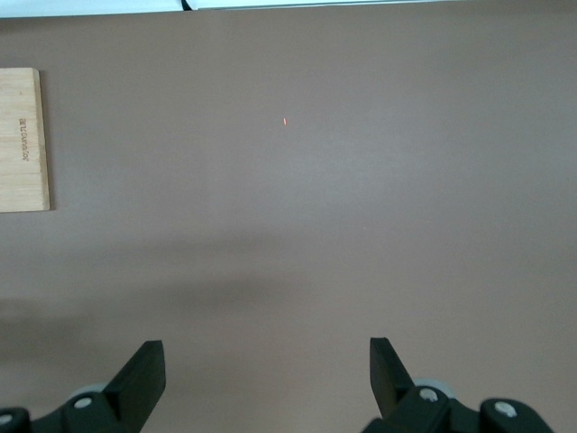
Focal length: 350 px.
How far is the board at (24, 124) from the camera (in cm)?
58.4
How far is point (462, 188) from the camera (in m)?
0.610
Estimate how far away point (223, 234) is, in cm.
61.0
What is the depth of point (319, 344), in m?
0.624
